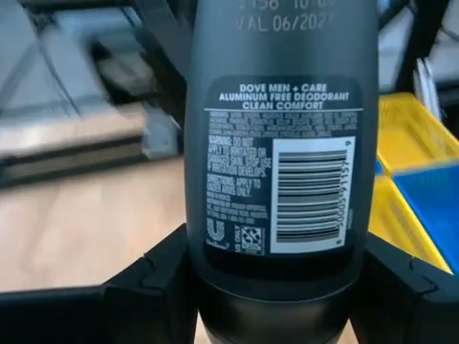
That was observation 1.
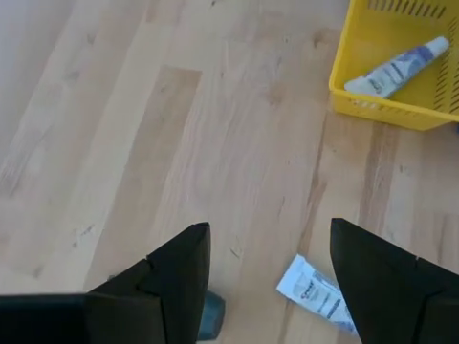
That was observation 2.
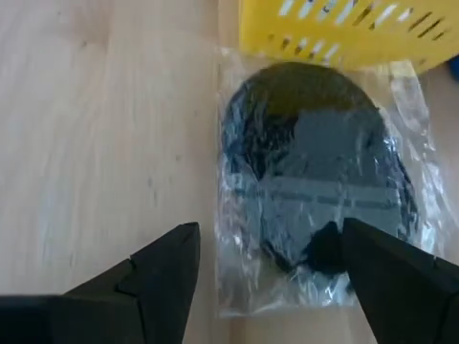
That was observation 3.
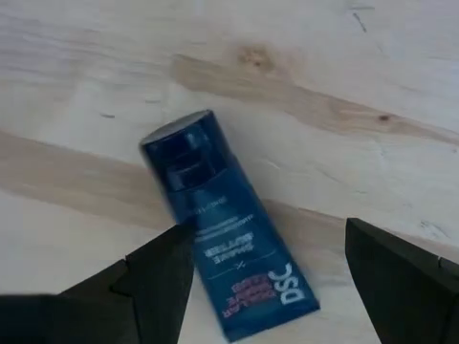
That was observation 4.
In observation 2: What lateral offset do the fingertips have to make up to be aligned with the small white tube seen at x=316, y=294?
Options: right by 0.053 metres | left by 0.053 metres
right by 0.053 metres
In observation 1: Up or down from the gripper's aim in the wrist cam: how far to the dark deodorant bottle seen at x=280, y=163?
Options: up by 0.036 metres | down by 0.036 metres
up by 0.036 metres
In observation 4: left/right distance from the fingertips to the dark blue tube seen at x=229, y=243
left by 0.014 metres
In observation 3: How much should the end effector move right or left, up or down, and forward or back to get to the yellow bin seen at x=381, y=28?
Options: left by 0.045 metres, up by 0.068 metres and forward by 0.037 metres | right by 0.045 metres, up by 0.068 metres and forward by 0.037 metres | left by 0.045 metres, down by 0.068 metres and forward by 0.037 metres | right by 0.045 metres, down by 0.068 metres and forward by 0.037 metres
right by 0.045 metres, up by 0.068 metres and forward by 0.037 metres
